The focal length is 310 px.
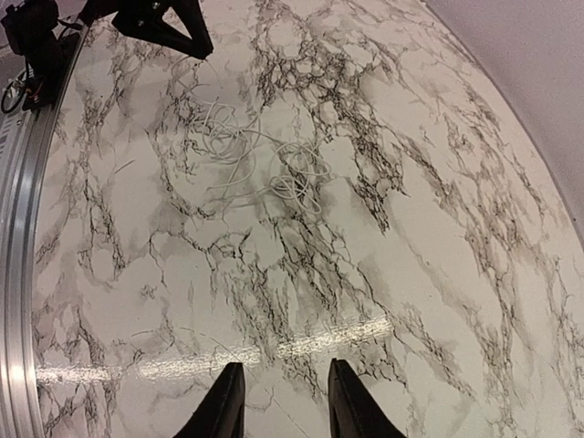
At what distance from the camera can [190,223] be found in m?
0.30

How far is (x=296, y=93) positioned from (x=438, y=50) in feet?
0.99

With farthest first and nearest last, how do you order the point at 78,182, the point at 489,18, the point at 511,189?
the point at 489,18 → the point at 511,189 → the point at 78,182

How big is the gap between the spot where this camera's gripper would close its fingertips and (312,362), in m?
0.18

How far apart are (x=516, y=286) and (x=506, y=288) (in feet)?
0.06

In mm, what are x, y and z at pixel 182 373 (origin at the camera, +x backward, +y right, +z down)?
(-242, -89, 137)

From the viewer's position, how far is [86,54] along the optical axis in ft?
1.39

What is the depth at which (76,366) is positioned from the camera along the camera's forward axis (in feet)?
0.76

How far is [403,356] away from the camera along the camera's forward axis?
25.6 cm

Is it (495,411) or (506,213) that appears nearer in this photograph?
(495,411)

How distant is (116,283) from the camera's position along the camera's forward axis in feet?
0.89

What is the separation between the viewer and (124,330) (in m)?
0.25

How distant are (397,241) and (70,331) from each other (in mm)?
341

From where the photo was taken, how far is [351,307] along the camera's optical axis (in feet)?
0.90

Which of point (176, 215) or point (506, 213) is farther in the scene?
point (506, 213)

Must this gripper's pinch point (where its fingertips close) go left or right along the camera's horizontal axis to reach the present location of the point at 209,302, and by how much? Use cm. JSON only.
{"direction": "left", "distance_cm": 6.8}

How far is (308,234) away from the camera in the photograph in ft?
0.99

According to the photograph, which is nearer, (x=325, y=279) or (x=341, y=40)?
(x=325, y=279)

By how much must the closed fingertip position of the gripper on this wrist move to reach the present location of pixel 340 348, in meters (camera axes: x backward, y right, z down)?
(-0.165, 0.049, 0.064)

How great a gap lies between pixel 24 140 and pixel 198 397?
0.42 m

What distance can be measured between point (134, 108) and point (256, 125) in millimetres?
168

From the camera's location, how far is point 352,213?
1.031ft

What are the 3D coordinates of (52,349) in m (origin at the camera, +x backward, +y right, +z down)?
(-0.236, -0.232, 0.132)

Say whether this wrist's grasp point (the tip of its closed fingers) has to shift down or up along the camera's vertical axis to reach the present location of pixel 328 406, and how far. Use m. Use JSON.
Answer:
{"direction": "down", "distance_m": 0.112}

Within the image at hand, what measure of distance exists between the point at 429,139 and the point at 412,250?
0.16 meters

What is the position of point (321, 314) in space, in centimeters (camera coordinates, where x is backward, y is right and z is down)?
(-27.1, 3.3, 8.7)

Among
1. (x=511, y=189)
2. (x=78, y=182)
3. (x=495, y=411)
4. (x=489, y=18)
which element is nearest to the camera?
(x=495, y=411)
